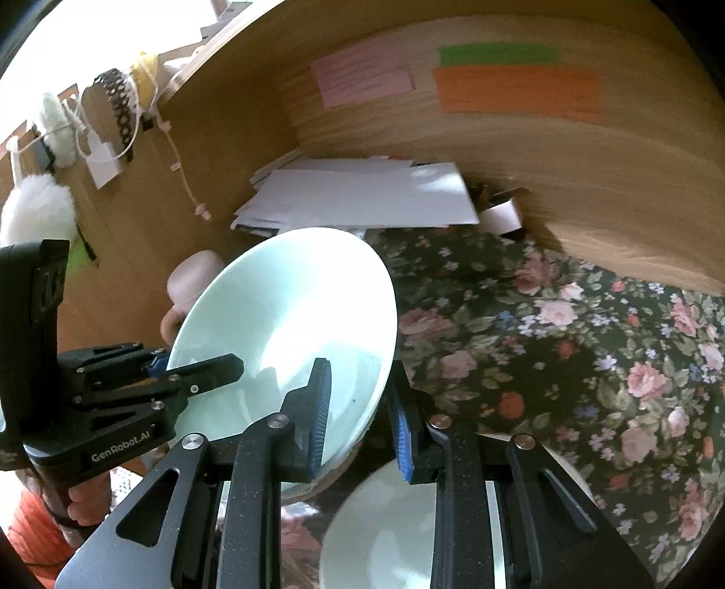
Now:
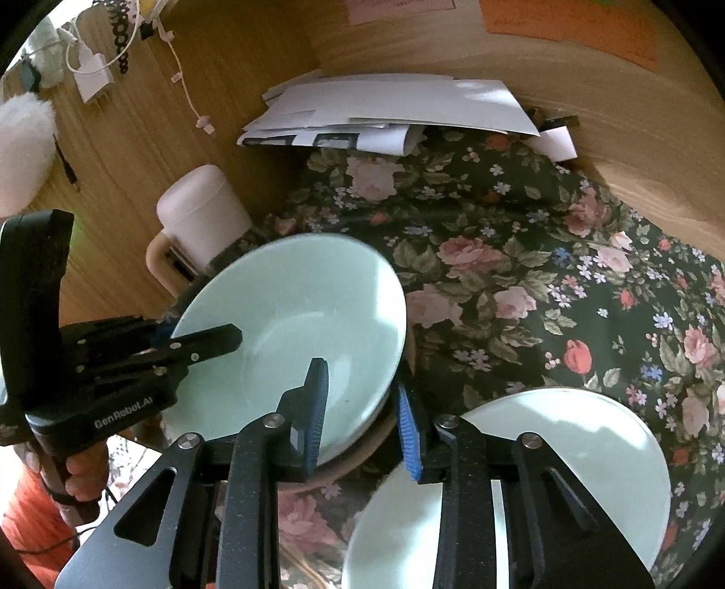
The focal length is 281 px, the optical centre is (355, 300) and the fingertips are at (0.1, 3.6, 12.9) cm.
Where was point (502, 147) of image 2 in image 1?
[449, 233]
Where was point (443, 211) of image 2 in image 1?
[404, 287]
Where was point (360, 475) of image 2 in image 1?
[333, 496]
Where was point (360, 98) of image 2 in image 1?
[332, 188]
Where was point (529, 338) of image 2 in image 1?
[468, 393]
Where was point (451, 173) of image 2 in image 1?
[407, 257]
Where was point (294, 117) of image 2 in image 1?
[277, 209]
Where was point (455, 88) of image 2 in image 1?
[410, 177]
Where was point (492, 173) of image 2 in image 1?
[442, 255]
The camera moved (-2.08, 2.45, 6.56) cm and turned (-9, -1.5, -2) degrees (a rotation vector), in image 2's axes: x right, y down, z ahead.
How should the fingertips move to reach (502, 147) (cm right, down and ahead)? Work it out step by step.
Match in image 1: (449, 233)
Lens distortion: too large to triangulate
Depth ≈ 19.4 cm
Right of the camera ≈ 12.9 cm
Down from the camera ≈ -13.3 cm
Offset = (right, down, depth) − fingertips = (12.9, -13.3, 19.4) − (0.1, 3.6, 12.9) = (12.8, -16.9, 6.5) cm
Would closing now pinch that exact spot? no
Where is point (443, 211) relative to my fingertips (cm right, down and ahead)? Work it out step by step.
Match in image 1: (404, 287)
Lens distortion: too large to triangulate
Depth ≈ 27.9 cm
Right of the camera ≈ 9.4 cm
Down from the camera ≈ -9.5 cm
Offset = (right, down, depth) − fingertips = (9.4, -9.5, 27.9) − (0.1, 3.6, 12.9) = (9.3, -13.1, 15.0) cm
Would closing now pinch that exact spot? no
